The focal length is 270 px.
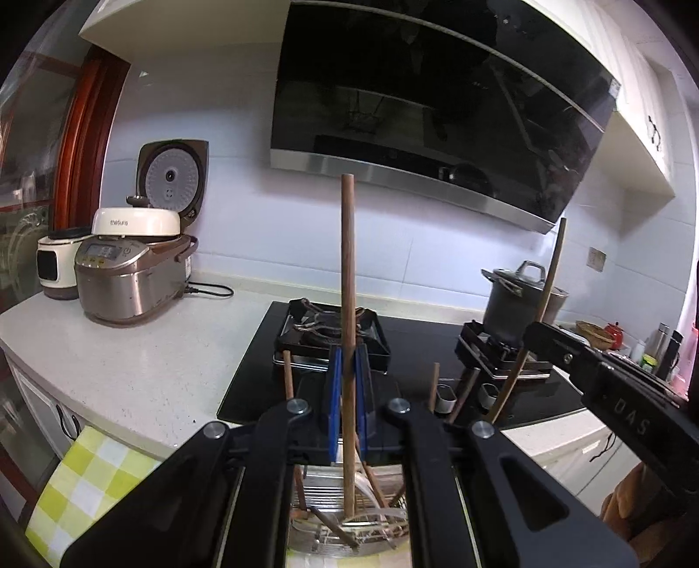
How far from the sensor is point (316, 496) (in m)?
0.235

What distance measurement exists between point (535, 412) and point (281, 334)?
531 mm

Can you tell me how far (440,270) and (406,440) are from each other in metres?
0.822

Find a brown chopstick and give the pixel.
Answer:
(348,262)

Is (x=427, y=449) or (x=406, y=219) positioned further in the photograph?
(x=406, y=219)

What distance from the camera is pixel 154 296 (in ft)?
1.598

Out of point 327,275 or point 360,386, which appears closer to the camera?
point 360,386

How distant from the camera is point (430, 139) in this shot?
0.560 m

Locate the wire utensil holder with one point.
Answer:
[326,492]

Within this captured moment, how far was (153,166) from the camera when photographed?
1.923 ft

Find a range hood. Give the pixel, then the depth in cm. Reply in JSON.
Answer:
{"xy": [415, 109], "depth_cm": 50.6}

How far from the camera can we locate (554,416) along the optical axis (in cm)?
38.8

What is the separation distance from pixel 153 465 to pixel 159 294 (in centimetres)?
37.6

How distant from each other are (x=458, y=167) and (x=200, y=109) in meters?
0.792

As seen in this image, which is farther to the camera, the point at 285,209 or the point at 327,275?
the point at 327,275

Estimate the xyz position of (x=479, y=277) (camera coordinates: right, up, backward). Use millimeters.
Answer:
(449, 34, -852)

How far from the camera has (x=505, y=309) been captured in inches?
21.19

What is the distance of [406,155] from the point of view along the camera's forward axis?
59.6cm

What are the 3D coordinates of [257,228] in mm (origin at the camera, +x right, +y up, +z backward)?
(-269, 174, -755)

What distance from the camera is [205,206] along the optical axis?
71.9cm
